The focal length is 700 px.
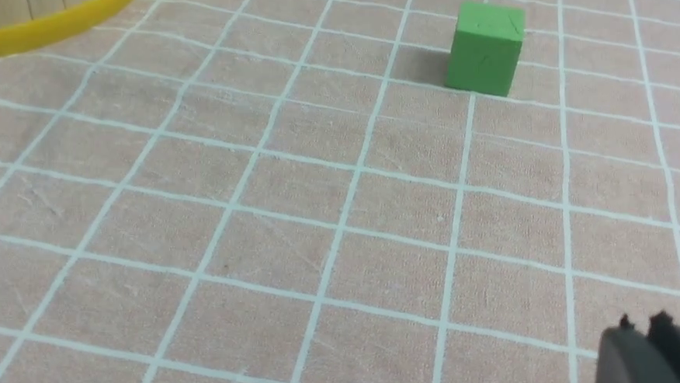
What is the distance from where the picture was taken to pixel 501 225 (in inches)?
11.98

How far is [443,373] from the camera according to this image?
0.810ft

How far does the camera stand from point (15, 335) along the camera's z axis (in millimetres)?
250

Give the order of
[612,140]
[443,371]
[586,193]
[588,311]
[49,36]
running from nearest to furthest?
[443,371]
[588,311]
[586,193]
[612,140]
[49,36]

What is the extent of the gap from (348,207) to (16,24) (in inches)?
7.95

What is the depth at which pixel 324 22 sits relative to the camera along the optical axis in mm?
424

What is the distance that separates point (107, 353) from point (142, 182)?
9.0cm

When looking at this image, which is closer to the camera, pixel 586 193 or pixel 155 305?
pixel 155 305

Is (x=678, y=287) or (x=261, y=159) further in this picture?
(x=261, y=159)

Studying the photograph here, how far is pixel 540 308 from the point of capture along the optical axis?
271mm

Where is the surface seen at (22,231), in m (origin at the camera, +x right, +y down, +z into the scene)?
(-0.127, 0.016, 0.287)

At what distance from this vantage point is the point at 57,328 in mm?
253

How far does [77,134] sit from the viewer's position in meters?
0.334

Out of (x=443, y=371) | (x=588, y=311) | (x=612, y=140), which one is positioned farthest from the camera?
(x=612, y=140)

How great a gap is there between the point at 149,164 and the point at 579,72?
242mm

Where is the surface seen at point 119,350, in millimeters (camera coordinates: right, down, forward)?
(-76, 56, 247)

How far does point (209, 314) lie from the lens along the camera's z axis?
261 millimetres

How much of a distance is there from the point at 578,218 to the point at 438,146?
0.246 ft

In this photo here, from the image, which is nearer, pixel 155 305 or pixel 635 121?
pixel 155 305

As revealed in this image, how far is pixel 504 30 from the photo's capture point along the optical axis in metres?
0.364

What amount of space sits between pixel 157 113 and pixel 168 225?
78 millimetres

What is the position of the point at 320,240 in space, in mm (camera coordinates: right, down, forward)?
(-8, 20, 292)

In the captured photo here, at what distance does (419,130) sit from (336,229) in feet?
0.272
